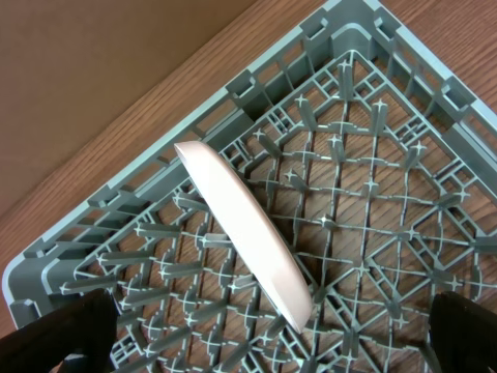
For alignment with the grey rack at pixel x=462, y=114, the direction of travel is right.
For alignment with the pink plate at pixel x=244, y=233, the direction of travel is left.
In the end effector frame, the vertical misalignment between the approach axis and the grey rack at pixel x=462, y=114 is 0.5 cm up.
In the gripper's forward direction, the gap from the tips to the pink plate at pixel x=244, y=233 measures 10.0 cm.
